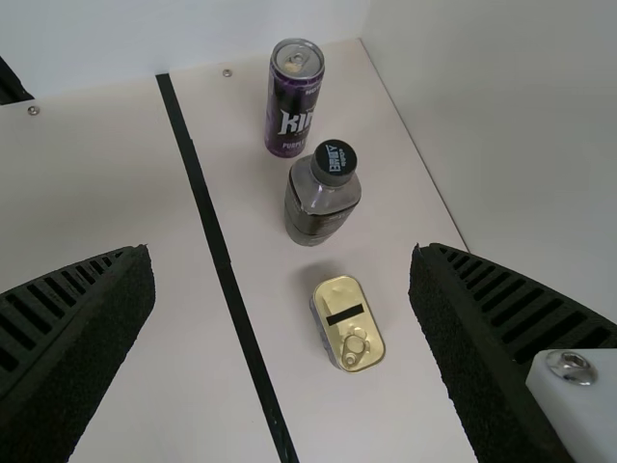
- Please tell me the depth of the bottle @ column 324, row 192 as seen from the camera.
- Roughly 0.354 m.
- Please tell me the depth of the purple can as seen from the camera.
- Roughly 0.384 m.
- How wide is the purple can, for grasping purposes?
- Roughly 0.053 m.
